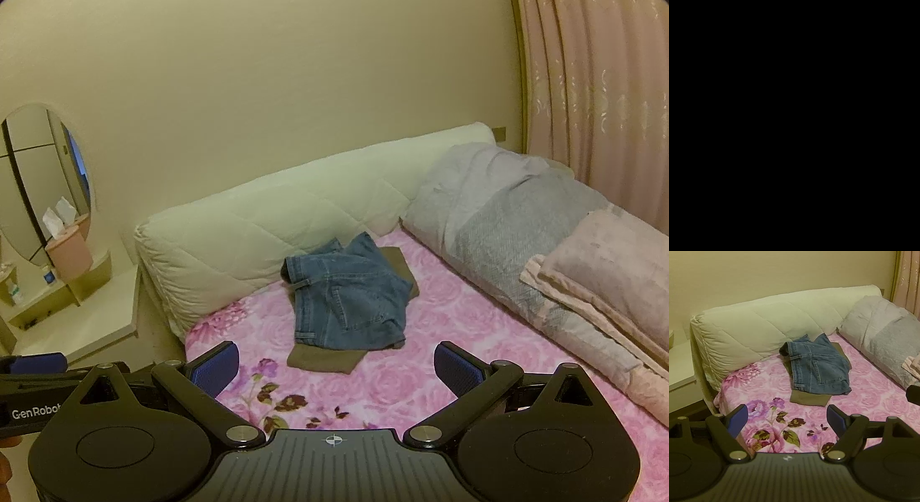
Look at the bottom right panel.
(1) Which is farther out, point (852, 291) or the olive garment at (809, 399)? Answer in a sentence.
Solution: Point (852, 291) is more distant.
(2) Which is farther out, point (760, 433) or point (847, 435)? Answer in a sentence.
Solution: Point (760, 433) is more distant.
(3) Which is farther out, point (893, 362) or point (695, 428)? Answer in a sentence.
Solution: Point (893, 362) is more distant.
(4) i need the depth for point (918, 368)
Answer in inches. Tell me briefly.
Solution: 25.1 in, roughly.
(5) Please tell me the depth of point (777, 393) as seen from the camera. Answer in inches. Tell me briefly.
Solution: Approximately 27.5 in.
(6) The olive garment at (809, 399) and point (847, 435): distance (inches)? Tell me briefly.
Solution: Straight line: 23.4 in.
